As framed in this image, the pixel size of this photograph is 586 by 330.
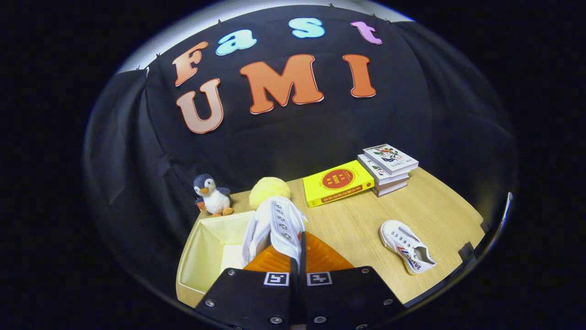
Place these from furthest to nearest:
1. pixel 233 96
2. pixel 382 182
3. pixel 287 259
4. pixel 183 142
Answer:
pixel 183 142
pixel 233 96
pixel 382 182
pixel 287 259

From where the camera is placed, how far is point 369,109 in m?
0.681

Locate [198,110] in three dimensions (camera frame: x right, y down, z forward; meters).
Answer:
(-0.544, -0.381, 0.624)

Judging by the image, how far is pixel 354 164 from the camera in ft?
2.055

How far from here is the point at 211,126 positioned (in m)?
0.679

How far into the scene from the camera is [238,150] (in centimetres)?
76.2

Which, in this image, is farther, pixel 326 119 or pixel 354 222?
pixel 326 119

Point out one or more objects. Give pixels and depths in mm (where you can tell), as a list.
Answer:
- black cloth wall (284, 133): 724 mm
- yellow book (338, 182): 561 mm
- plush penguin (212, 195): 574 mm
- wooden table (348, 224): 434 mm
- round yellow plush ball (268, 189): 520 mm
- white shoe (274, 229)

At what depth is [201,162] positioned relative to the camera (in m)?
0.796

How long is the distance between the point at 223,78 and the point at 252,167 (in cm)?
58.4

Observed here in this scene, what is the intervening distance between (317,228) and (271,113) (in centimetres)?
60.4

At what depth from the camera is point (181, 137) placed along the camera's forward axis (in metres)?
0.704

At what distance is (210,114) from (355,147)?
814mm

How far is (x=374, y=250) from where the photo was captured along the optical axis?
316 millimetres

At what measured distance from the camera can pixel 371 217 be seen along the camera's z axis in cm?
43.4

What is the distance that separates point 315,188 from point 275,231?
46.5 cm

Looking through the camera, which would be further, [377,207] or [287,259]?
[377,207]

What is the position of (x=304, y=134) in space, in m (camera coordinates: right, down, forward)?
(0.034, -0.208, 0.734)
